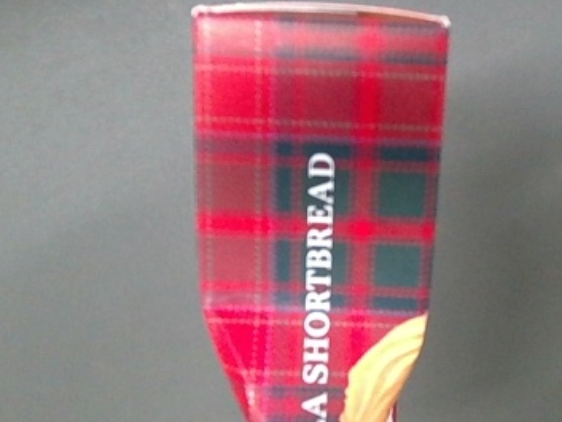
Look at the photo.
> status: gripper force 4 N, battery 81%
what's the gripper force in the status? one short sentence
The gripper force is 4 N.
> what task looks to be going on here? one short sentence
It looks like a package of shortbread is being held or viewed up close, maybe for picking or inspection.
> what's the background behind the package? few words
plain dark grey backdrop
> Is the spot at pixel x=58, y=160 more in the foreground than the spot at pixel x=416, y=177? Reply YES or NO.
NO.
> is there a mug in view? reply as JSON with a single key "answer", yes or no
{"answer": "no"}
> Quick one: the plaid box located at x=317, y=220 nearer the lens than the spot at pixel x=51, y=354? Reply YES or NO.
YES.
